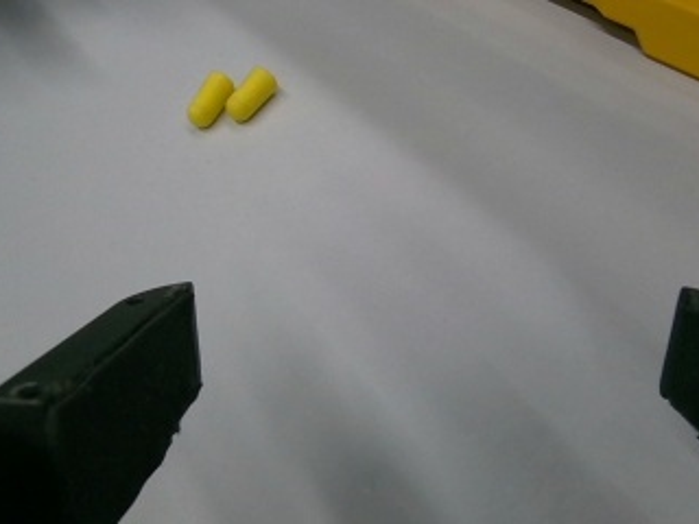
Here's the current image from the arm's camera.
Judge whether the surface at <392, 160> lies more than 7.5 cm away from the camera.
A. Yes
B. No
A
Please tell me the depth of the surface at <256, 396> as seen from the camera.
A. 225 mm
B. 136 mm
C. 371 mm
B
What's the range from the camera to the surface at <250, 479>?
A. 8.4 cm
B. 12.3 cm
B
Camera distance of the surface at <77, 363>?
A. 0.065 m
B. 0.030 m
A
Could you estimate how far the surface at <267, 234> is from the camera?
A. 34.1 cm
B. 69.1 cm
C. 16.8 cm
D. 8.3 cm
C
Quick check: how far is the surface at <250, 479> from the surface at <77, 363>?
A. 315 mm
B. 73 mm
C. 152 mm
B
